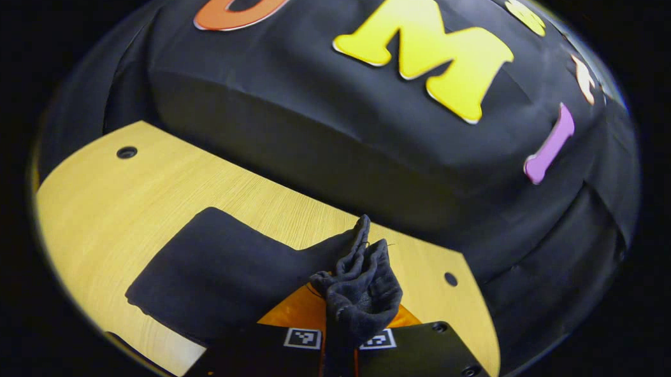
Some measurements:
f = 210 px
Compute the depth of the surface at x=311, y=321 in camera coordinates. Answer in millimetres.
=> 72 millimetres
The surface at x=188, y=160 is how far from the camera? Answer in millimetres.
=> 371 millimetres
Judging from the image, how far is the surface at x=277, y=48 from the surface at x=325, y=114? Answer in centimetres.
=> 20.0 centimetres
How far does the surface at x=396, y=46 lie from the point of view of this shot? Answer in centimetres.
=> 29.9 centimetres
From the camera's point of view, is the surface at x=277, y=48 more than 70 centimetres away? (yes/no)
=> no
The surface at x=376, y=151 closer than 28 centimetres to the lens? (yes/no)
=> no
